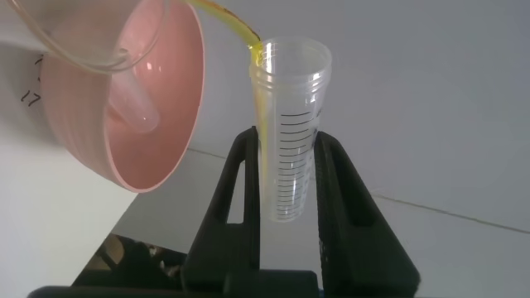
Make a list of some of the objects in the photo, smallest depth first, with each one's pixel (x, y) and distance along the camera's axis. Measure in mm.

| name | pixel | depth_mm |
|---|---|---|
| clear glass beaker | [86, 34] | 143 |
| pink bowl | [75, 100] | 144 |
| translucent plastic tube | [128, 98] | 237 |

